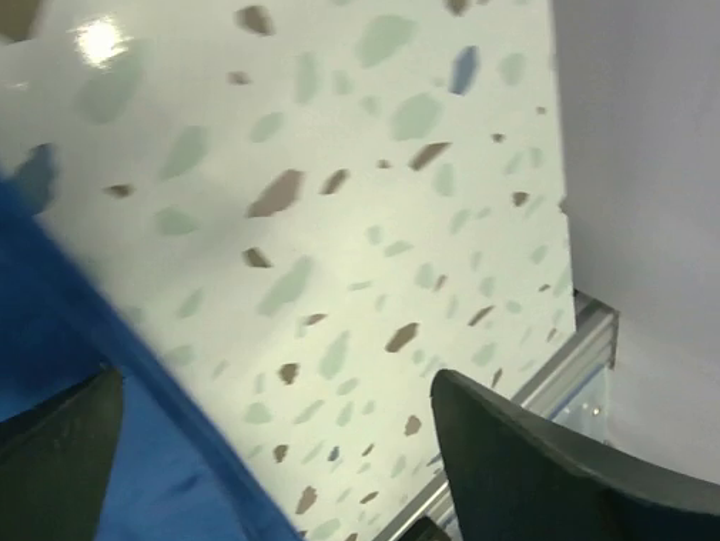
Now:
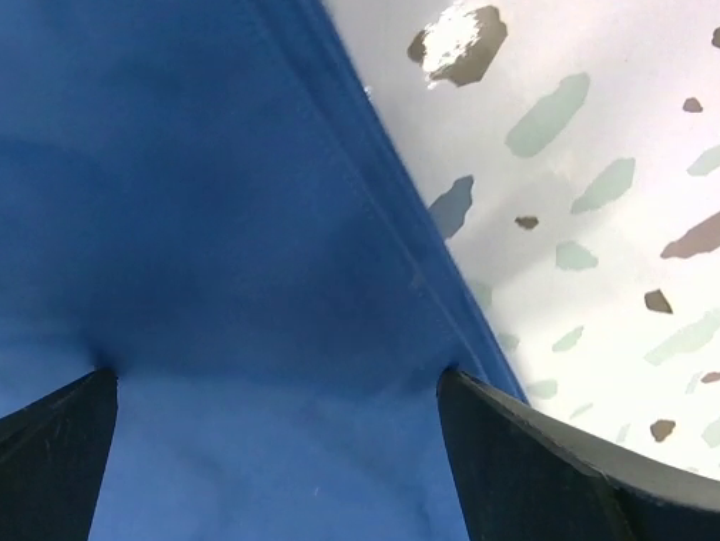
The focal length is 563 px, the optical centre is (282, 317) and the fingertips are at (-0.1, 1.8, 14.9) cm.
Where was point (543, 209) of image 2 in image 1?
[132, 176]
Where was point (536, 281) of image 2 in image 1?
[143, 250]
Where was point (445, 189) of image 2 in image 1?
[23, 159]
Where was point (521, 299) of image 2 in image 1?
[133, 269]
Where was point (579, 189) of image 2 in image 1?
[162, 154]
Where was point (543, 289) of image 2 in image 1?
[152, 256]
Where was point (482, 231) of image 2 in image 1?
[77, 205]
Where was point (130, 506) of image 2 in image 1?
out of view
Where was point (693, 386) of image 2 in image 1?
[302, 329]
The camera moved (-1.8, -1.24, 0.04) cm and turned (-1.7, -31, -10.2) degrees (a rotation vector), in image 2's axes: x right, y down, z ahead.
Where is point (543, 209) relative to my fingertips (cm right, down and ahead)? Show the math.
Match in image 1: (132, 176)
Lens distortion: small
Without the rotation = (132, 176) rotated by (1.7, 31, 10.2) degrees = (473, 158)
Disparity in x = 473 - 543 = -70 px
Pixels from centre = 473 - 282 = 191 px
Depth = (focal length * move right - pixels from centre * move ahead) / disparity = (563 * (-1.8) - 191 * 0.04) / (-70) = (-1013.4 - 7.64) / (-70) = -1021.04 / (-70) = 14.6 cm
Right of the camera = (x - centre x) * depth / focal length = (543 - 282) * 14.6 / 563 = 6.8 cm
Down from the camera = (y - centre y) * depth / focal length = (209 - 317) * 14.6 / 563 = -2.8 cm
Offset = (right, down, depth) - fingertips = (6.8, -2.8, 14.6) - (-0.1, 1.8, 14.9) = (6.9, -4.6, -0.3) cm
Between the fingers? no
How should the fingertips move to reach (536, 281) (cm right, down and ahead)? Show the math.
Match in image 1: (143, 250)
Lens distortion: small
Without the rotation = (143, 250) rotated by (1.7, 31, 10.2) degrees = (470, 235)
Disparity in x = 470 - 536 = -66 px
Pixels from centre = 470 - 282 = 188 px
Depth = (focal length * move right - pixels from centre * move ahead) / disparity = (563 * (-1.8) - 188 * 0.04) / (-66) = (-1013.4 - 7.52) / (-66) = -1020.92 / (-66) = 15.5 cm
Right of the camera = (x - centre x) * depth / focal length = (536 - 282) * 15.5 / 563 = 7.0 cm
Down from the camera = (y - centre y) * depth / focal length = (281 - 317) * 15.5 / 563 = -1.0 cm
Offset = (right, down, depth) - fingertips = (7.0, -1.0, 15.5) - (-0.1, 1.8, 14.9) = (7.1, -2.8, 0.6) cm
Between the fingers? no
